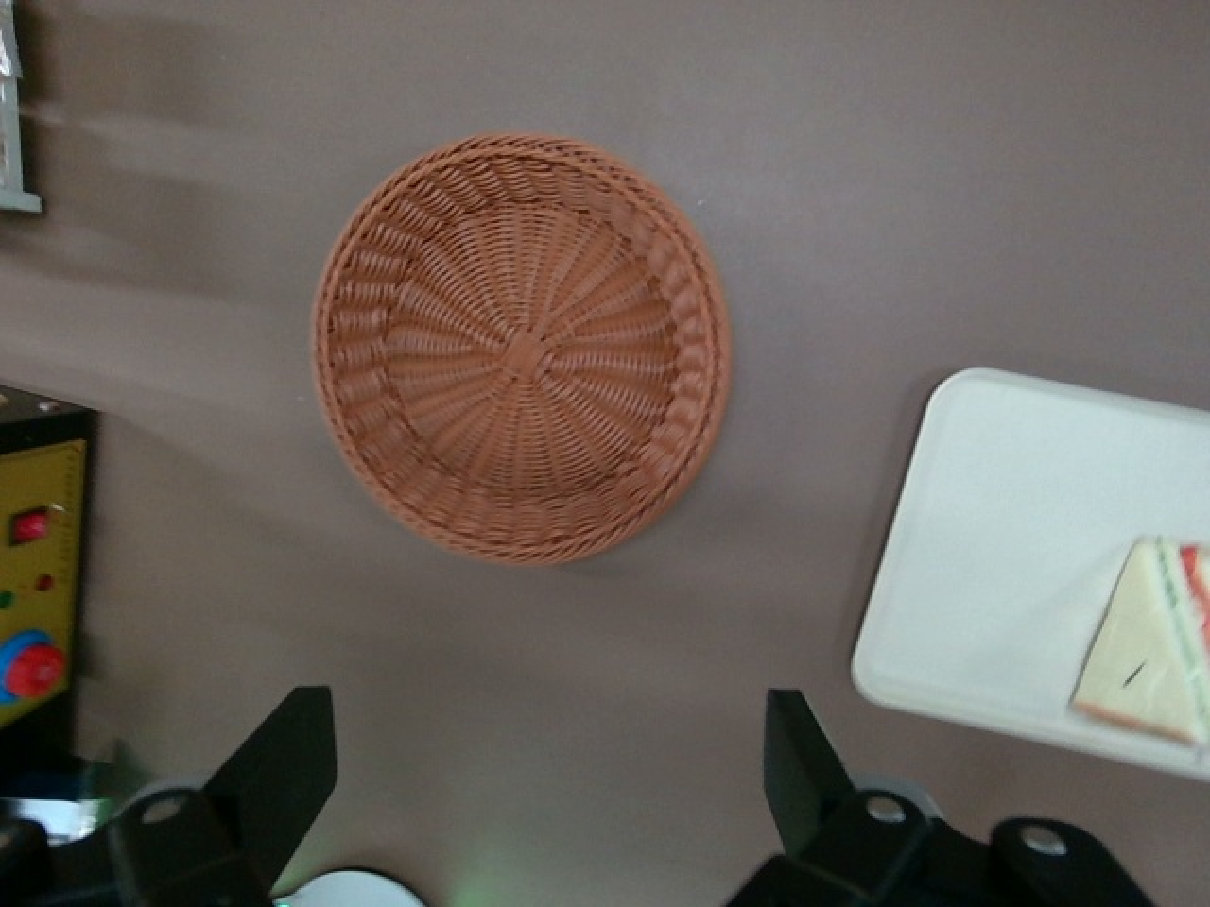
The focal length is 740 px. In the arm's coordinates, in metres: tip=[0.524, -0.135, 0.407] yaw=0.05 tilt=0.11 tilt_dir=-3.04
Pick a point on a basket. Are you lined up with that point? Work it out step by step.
Basket: pixel (520, 350)
Spot straight below the gripper: (650, 445)
Gap right in the image: about -0.097 m
Gap up in the image: about 0.069 m
Image right, in the arm's axes = (cos(yaw), sin(yaw)) = (cos(0.05), sin(0.05)) = (0.999, 0.050)
Image up, in the arm's axes = (-sin(yaw), cos(yaw)) = (-0.050, 0.999)
Move = gap right * image right + gap up * image up = -0.097 * (0.999, 0.050) + 0.069 * (-0.050, 0.999) = (-0.100, 0.064) m
New position = tip + move = (0.524, -0.135) + (-0.100, 0.064) = (0.424, -0.071) m
Distance to move = sqrt((-0.100)^2 + 0.064^2) = 0.119 m
Lined up (within 0.02 m)? 0.119 >= 0.02, so no
